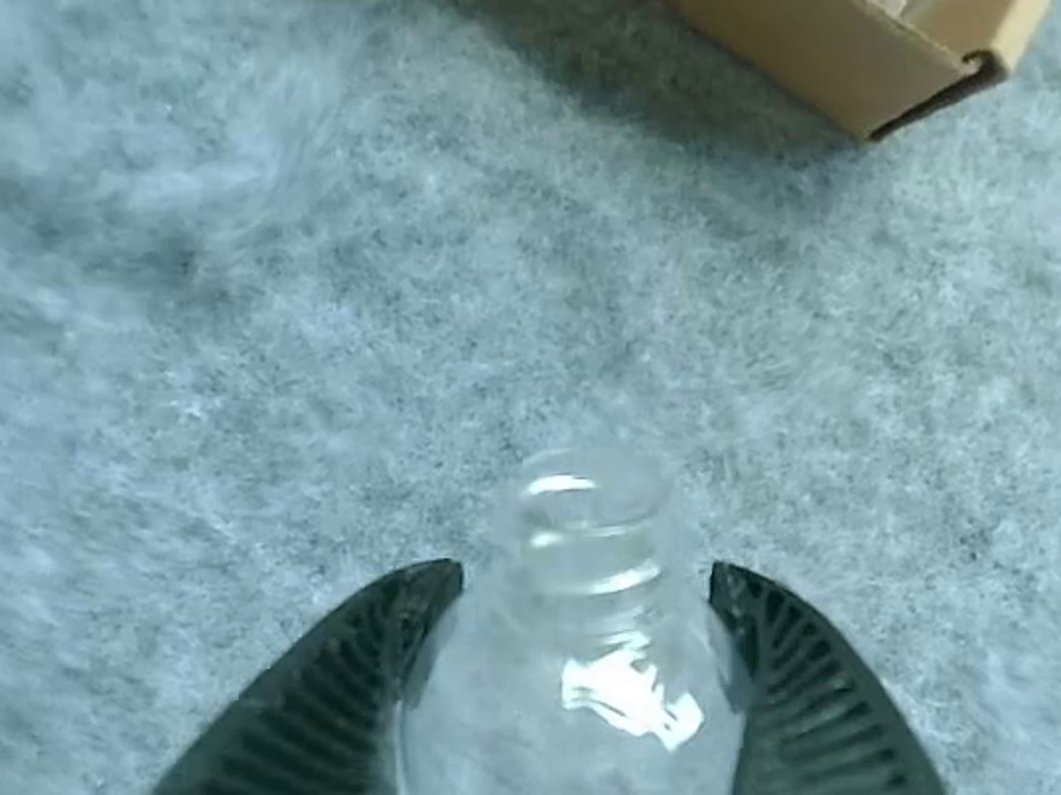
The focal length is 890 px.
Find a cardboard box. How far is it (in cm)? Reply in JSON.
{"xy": [872, 70], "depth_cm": 15.9}
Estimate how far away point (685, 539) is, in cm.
17.5
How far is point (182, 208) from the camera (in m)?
0.16
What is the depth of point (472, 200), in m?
0.17
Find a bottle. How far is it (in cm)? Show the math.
Location: (568, 742)
Edge pixels: (413, 668), (742, 668)
Size in pixels = 742 - 413 = 329 px
True size ≈ 3.9 cm
Distance = focal length * true size / size in pixels = 890 * 3.9 / 329 = 10.6 cm
